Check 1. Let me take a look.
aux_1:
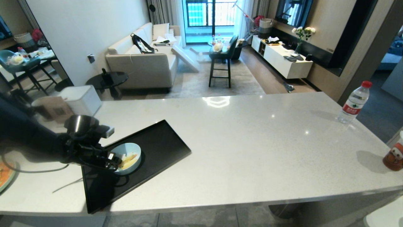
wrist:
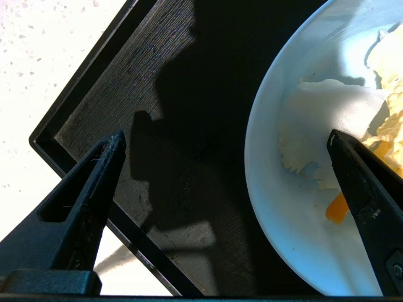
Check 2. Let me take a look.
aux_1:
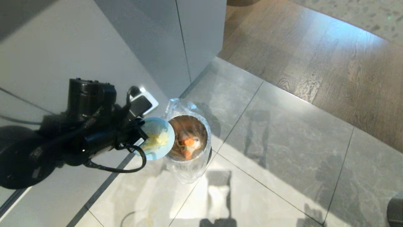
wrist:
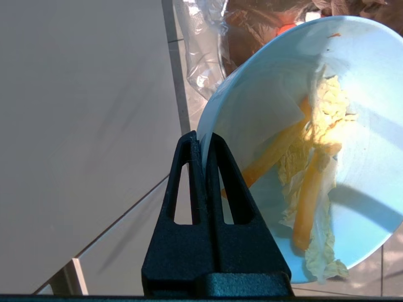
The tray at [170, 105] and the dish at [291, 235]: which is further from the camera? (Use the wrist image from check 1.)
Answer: tray
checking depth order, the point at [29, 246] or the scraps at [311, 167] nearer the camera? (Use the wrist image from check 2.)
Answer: scraps at [311, 167]
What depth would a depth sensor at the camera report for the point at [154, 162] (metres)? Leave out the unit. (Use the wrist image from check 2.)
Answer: 0.439
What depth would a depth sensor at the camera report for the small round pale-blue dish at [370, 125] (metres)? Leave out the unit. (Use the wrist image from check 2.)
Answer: 0.155
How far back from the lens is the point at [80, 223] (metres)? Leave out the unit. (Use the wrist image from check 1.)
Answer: 0.077
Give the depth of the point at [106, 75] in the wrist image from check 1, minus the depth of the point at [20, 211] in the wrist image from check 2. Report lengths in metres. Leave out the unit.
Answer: -0.047
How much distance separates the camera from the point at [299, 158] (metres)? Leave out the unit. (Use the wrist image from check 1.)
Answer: 0.130
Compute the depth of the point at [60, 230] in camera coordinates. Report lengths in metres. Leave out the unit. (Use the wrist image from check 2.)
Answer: 0.243
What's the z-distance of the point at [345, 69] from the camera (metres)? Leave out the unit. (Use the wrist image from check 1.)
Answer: 0.115
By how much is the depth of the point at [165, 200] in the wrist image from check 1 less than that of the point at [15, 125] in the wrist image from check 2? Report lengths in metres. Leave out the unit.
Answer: 0.040
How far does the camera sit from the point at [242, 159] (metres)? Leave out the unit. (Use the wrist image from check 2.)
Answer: 0.156
